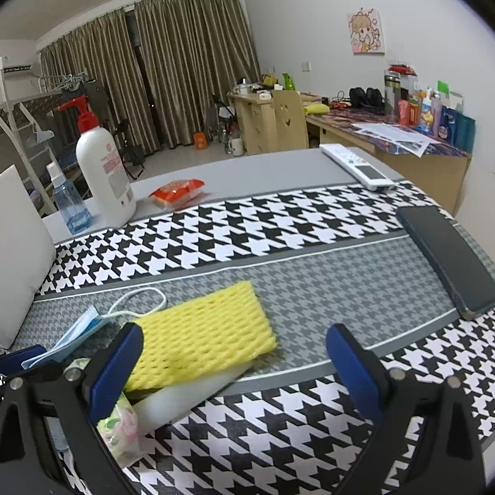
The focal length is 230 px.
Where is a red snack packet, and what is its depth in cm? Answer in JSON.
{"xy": [173, 195], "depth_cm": 29.9}
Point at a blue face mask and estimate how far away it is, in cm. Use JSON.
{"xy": [91, 322], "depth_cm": 15.8}
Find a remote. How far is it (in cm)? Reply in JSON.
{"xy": [372, 179], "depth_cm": 27.4}
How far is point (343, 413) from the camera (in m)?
0.11
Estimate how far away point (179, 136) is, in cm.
323.0
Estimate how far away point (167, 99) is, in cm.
280.2
